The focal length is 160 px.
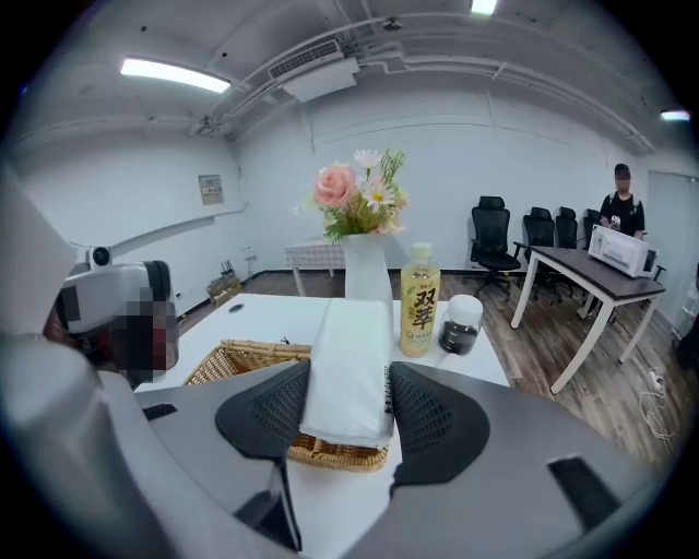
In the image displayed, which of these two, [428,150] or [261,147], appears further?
[261,147]

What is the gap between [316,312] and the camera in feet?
1.528

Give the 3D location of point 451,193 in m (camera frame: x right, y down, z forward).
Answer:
(1.330, -1.143, 1.801)

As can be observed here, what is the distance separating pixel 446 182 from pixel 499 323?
1.778 meters

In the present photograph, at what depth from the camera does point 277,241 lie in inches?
113.65

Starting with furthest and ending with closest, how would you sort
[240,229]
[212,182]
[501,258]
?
[240,229] > [212,182] > [501,258]

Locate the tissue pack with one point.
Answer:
[351,367]

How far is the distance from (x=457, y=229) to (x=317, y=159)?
2250 millimetres

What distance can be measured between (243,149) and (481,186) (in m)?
4.019

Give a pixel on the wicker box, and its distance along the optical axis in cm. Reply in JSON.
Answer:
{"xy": [236, 359], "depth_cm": 24.8}

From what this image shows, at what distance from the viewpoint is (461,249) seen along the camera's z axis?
6.672ft

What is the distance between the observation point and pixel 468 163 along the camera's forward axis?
1.563 metres

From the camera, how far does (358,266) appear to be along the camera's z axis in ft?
0.773

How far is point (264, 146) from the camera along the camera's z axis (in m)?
2.189

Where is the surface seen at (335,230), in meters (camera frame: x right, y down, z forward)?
(-0.019, -0.068, 0.217)

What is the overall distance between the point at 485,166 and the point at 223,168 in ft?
13.593

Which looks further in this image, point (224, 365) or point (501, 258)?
point (501, 258)

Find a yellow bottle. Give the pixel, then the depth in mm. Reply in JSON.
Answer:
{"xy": [417, 301], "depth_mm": 227}

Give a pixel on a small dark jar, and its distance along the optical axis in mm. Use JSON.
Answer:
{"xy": [460, 324], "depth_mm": 246}

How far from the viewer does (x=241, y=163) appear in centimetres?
242.6

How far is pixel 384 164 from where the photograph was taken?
13.0cm
